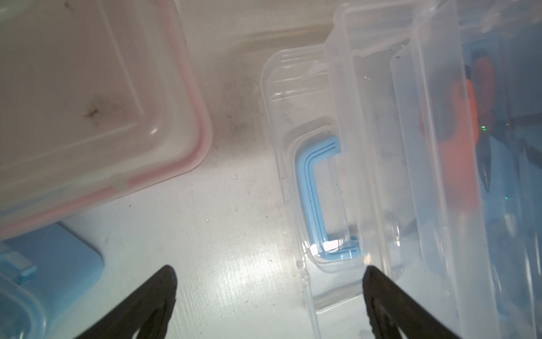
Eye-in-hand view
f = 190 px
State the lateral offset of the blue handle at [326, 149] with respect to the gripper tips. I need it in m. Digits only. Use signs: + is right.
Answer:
0.067
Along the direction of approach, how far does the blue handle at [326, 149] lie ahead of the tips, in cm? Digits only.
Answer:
14.6
